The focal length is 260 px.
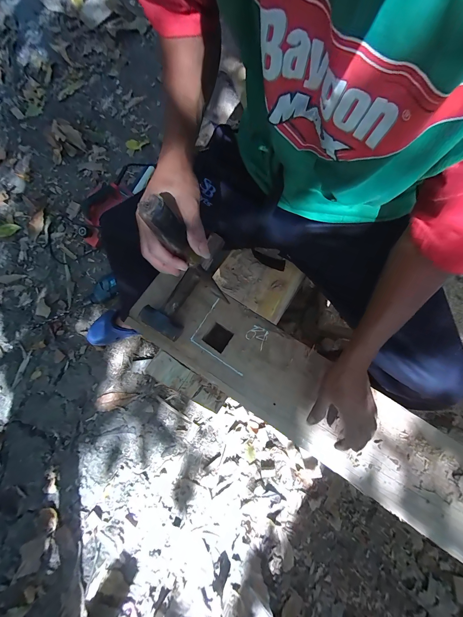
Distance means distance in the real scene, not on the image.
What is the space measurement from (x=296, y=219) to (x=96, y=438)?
90.9cm

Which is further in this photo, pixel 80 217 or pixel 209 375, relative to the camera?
pixel 80 217

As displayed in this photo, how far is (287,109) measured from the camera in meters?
0.28

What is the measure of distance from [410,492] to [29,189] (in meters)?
1.53

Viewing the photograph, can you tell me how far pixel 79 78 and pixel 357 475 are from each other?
5.840 ft

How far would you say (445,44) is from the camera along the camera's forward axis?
0.16 m

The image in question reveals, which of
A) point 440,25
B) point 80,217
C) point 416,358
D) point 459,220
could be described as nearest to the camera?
point 440,25

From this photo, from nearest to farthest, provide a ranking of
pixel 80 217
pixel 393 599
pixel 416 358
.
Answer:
1. pixel 416 358
2. pixel 393 599
3. pixel 80 217

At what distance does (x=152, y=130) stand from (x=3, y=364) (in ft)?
3.59

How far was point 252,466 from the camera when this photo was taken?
821mm

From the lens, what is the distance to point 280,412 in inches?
19.18

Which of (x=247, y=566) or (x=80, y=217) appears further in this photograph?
(x=80, y=217)

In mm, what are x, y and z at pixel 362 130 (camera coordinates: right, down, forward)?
(121, -164, 238)

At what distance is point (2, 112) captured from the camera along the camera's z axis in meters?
1.11

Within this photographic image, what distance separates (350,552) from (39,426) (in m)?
1.05

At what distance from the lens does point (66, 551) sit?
2.551ft

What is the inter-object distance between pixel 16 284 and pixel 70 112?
0.77 meters

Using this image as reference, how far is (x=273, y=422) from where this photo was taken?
484 mm

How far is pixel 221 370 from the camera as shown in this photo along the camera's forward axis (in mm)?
516

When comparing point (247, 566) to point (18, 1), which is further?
point (18, 1)

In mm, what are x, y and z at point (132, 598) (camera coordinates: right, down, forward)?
(-282, 829, 737)

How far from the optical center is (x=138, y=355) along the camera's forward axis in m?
0.91

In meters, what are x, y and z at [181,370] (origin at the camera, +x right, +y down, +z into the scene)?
(-0.100, 0.124, 0.514)
